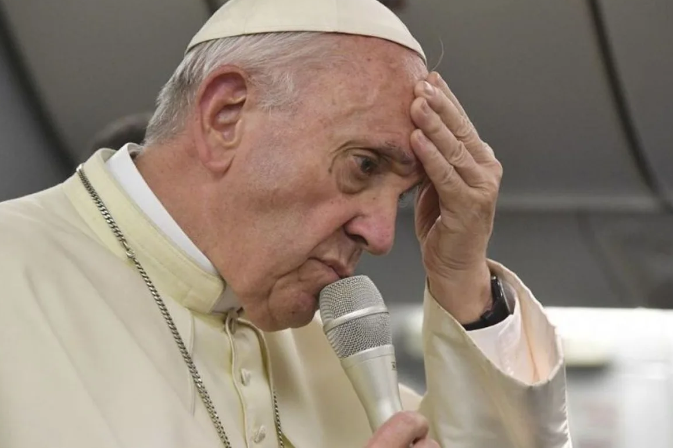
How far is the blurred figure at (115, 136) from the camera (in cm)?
541.4
